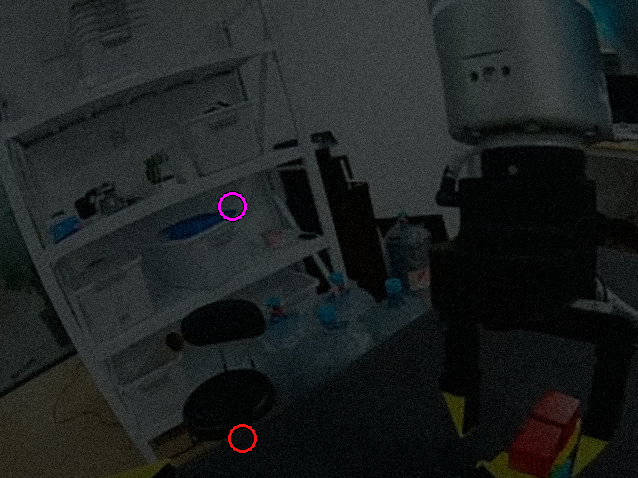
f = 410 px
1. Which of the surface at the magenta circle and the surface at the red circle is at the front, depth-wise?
surface at the red circle
